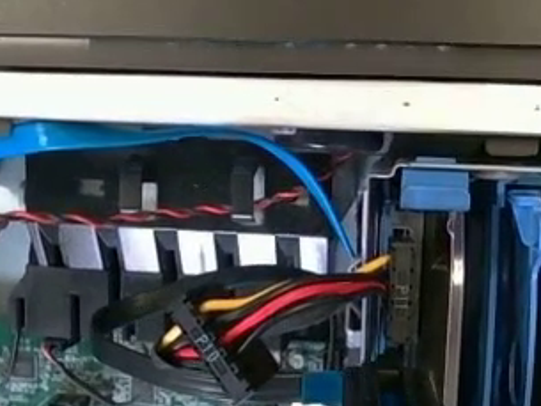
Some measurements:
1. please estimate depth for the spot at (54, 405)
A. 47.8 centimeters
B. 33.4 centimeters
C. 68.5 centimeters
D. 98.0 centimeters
B. 33.4 centimeters
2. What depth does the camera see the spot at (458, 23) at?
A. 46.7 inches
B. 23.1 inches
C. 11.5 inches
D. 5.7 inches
D. 5.7 inches
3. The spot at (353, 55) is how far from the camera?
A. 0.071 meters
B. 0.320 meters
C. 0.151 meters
C. 0.151 meters
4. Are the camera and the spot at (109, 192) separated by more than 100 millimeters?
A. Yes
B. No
A. Yes
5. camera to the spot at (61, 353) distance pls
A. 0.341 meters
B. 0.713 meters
A. 0.341 meters
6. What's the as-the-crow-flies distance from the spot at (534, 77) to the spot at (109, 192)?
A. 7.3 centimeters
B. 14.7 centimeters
B. 14.7 centimeters
